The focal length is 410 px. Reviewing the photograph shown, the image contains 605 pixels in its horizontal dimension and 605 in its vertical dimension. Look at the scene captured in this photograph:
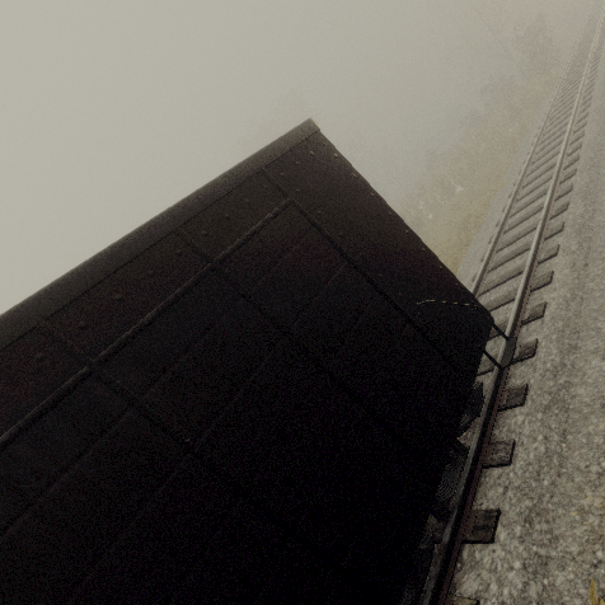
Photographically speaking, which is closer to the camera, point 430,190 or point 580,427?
point 580,427

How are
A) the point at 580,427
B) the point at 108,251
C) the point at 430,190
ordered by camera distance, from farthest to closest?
the point at 430,190 → the point at 580,427 → the point at 108,251

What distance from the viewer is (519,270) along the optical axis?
8905 millimetres

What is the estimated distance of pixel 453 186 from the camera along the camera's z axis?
85.4ft

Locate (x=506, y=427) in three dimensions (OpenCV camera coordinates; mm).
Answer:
(2893, 1780, 5461)

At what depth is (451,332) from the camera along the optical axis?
5.02 m

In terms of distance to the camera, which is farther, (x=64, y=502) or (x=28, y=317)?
(x=28, y=317)

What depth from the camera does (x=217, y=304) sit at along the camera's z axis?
141 inches

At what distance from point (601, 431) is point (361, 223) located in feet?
12.2

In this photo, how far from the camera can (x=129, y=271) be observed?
10.9 feet

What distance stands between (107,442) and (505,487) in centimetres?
446

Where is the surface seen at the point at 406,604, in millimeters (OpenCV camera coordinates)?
(1035, 3026, 3770)

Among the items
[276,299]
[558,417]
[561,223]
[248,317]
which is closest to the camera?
[248,317]

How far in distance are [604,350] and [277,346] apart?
15.4 ft

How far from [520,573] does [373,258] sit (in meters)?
3.69

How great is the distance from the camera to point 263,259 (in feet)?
13.3

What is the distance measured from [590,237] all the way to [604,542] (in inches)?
254

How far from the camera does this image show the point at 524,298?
7682 millimetres

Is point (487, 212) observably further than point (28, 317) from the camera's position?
Yes

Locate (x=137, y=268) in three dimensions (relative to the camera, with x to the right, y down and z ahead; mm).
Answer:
(-1305, -253, 3371)

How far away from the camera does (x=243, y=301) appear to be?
3717 mm
